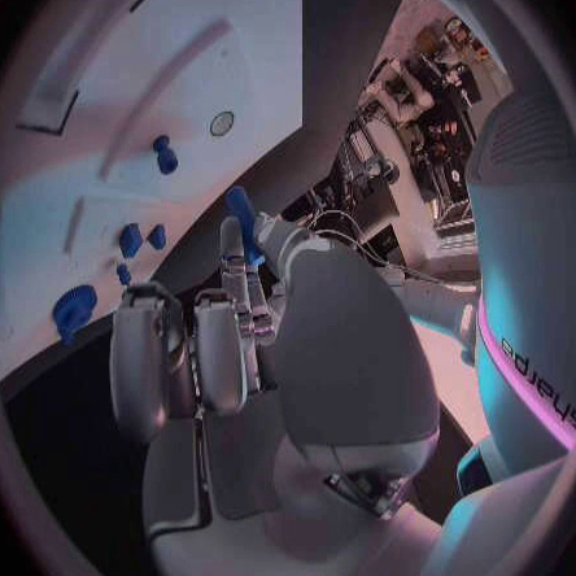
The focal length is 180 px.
(1) Camera-to-spot at pixel (293, 143) range? (in centimeters) Use a full sentence.
Solution: The estimated depth of the spot at pixel (293, 143) from the camera is 22.4 cm.
(2) Is it the spot at pixel (282, 162) or the spot at pixel (400, 188) that's farther from the camera? Use a full sentence.
Solution: Of the spot at pixel (282, 162) and the spot at pixel (400, 188), the more distant from the viewpoint is the spot at pixel (400, 188).
(3) camera distance: the spot at pixel (365, 214) less than the spot at pixel (439, 238)? Reply YES or NO.
Solution: YES
(4) Which is the more faraway one, the spot at pixel (230, 177) or the spot at pixel (208, 217)? Use a full sentence.
Solution: Of the pair the spot at pixel (230, 177) and the spot at pixel (208, 217), the one farther out is the spot at pixel (208, 217).
(5) Give an estimate of the distance between the spot at pixel (439, 238) and the spot at pixel (208, 217). (in centimeters) Use a full sentence.
Solution: In the real scene, the spot at pixel (439, 238) and the spot at pixel (208, 217) are separated by 360.7 cm, point to point.
(6) Let me check the distance from the spot at pixel (400, 188) to the spot at pixel (230, 177). (in centimeters) Use a full sentence.
Solution: The estimated distance from the spot at pixel (230, 177) to the spot at pixel (400, 188) is 304.1 cm.
